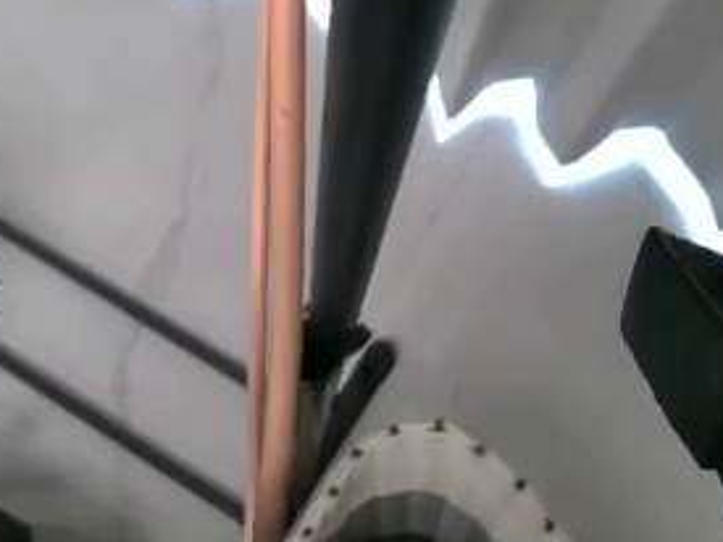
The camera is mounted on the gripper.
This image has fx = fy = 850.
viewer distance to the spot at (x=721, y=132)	106.7 cm
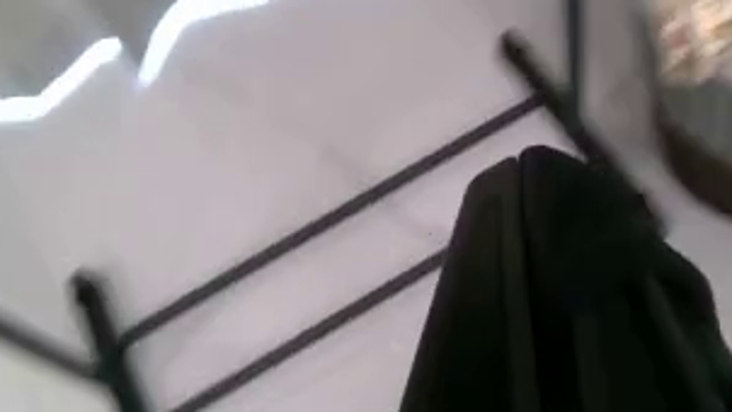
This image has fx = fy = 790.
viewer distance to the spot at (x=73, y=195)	127.6 cm
